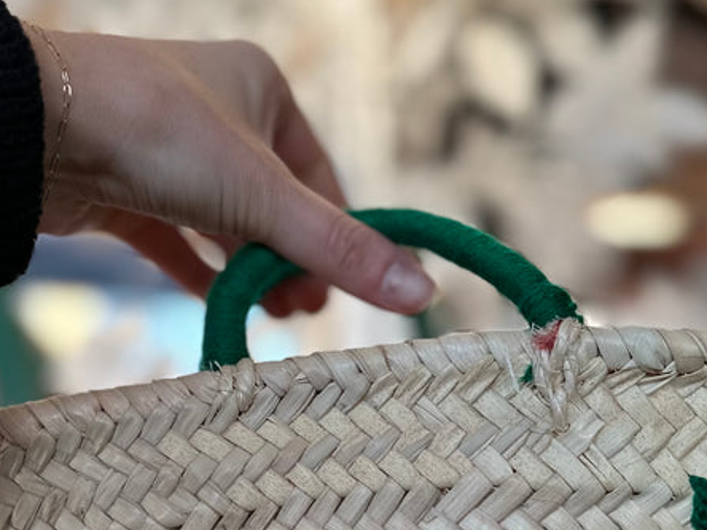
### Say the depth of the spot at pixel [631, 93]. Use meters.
1.265 m

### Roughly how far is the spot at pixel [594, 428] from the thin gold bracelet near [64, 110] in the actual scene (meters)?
0.187 m

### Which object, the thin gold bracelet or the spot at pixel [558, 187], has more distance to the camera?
the spot at pixel [558, 187]

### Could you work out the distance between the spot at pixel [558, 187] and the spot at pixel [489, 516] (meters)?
0.854 m

